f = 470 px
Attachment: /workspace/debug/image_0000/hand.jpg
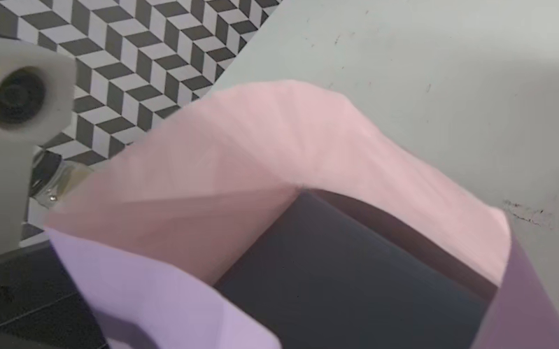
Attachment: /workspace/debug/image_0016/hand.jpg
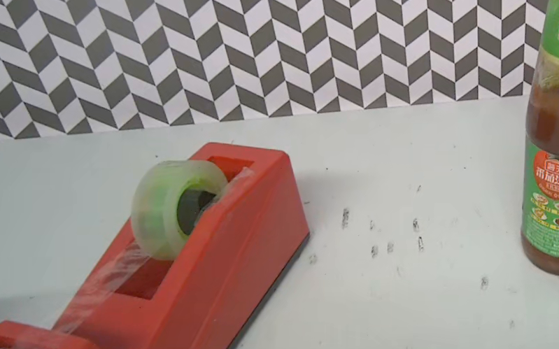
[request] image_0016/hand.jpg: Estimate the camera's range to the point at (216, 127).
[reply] about 53.3 centimetres
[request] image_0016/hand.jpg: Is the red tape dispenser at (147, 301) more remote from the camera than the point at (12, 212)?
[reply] no
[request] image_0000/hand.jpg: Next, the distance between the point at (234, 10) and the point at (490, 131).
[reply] about 51.4 centimetres
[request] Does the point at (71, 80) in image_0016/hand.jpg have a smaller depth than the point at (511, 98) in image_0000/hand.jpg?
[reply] no
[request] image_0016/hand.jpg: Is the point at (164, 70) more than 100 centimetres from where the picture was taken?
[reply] no
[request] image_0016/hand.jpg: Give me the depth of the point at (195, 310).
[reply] about 26.4 centimetres
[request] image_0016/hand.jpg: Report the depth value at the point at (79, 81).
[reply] about 56.3 centimetres
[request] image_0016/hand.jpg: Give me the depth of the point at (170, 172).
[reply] about 28.5 centimetres
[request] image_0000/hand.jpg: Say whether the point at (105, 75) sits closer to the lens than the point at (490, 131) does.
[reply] no
